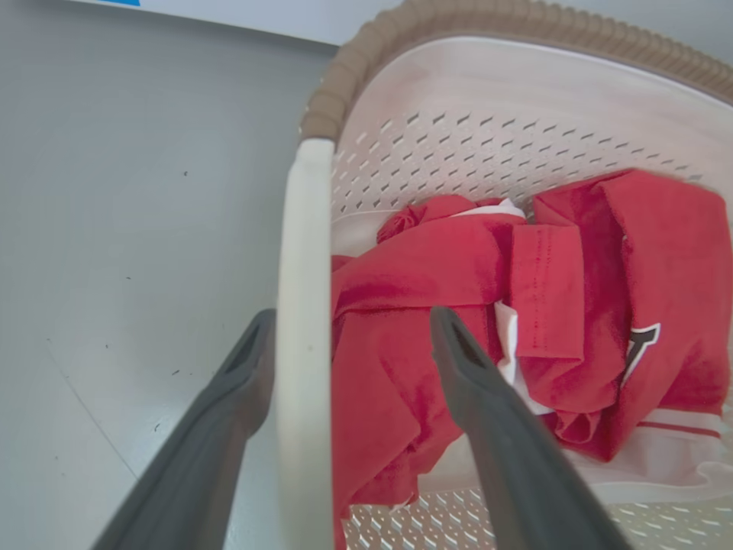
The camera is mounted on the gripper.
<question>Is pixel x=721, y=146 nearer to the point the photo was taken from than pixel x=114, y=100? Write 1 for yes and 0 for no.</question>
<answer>1</answer>
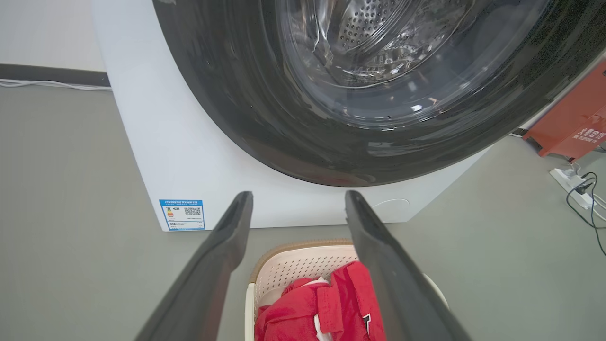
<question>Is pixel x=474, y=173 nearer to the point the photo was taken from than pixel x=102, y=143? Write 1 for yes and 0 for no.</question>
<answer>0</answer>
